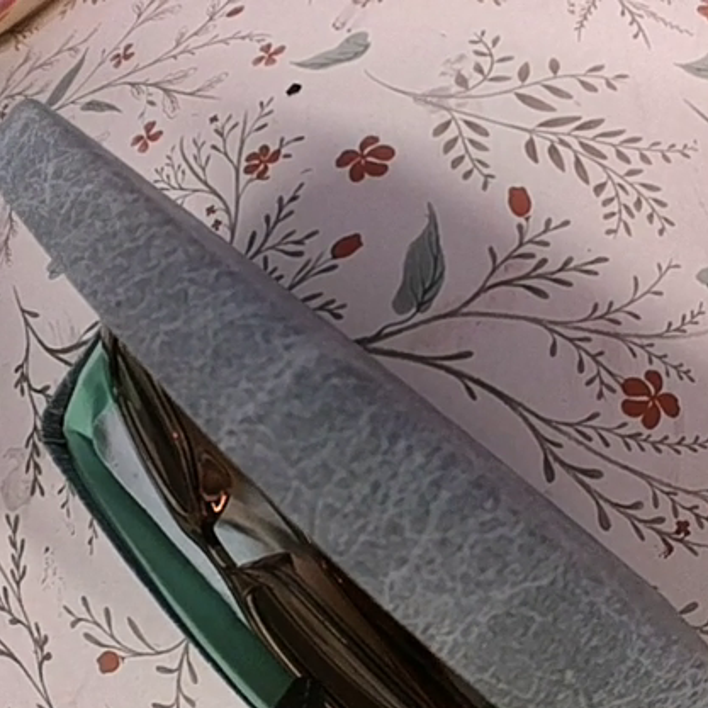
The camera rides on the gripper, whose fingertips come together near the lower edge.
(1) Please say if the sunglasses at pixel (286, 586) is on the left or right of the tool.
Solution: left
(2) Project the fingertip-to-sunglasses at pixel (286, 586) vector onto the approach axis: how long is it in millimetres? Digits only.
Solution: 30
